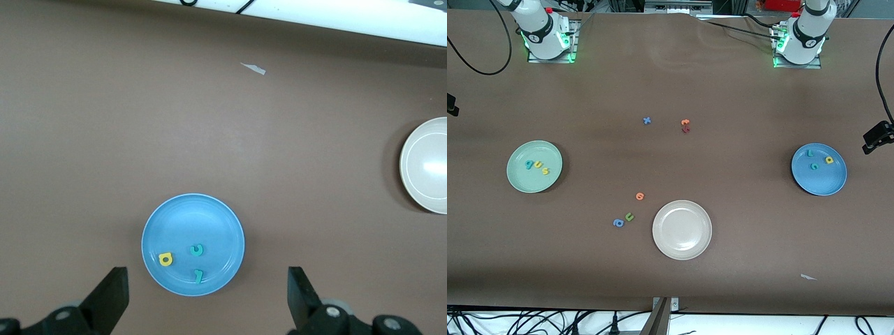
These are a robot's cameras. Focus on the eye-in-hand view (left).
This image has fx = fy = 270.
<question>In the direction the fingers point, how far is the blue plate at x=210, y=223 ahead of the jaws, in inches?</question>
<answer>14.6</answer>
